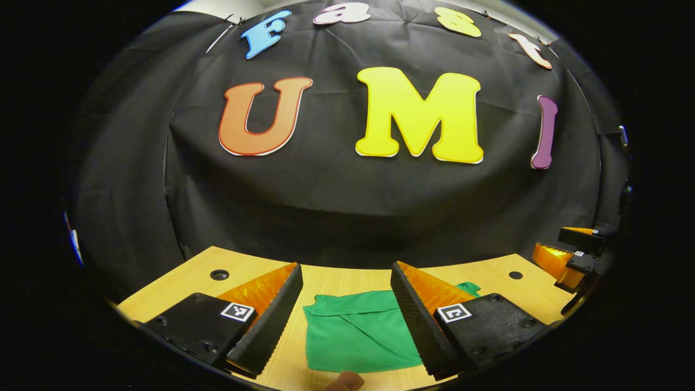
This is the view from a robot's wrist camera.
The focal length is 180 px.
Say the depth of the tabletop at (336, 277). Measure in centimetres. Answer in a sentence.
Its depth is about 41.9 cm.
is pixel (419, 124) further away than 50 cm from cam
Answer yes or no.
no
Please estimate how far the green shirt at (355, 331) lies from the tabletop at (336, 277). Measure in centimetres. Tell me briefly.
Roughly 20.0 cm.
